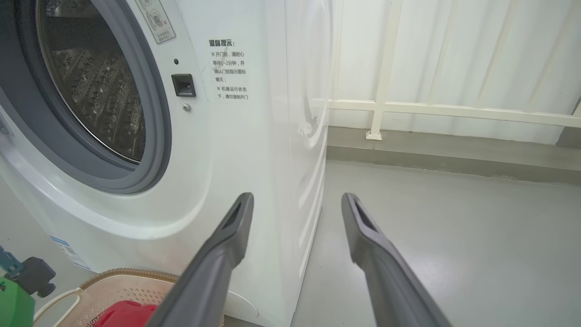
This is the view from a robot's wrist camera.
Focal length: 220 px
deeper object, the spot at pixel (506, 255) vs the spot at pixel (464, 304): the spot at pixel (506, 255)
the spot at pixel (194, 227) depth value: 0.292 meters
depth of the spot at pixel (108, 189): 0.346 meters
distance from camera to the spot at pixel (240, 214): 0.085 meters
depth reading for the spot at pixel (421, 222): 0.684 meters
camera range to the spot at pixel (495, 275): 0.505 meters
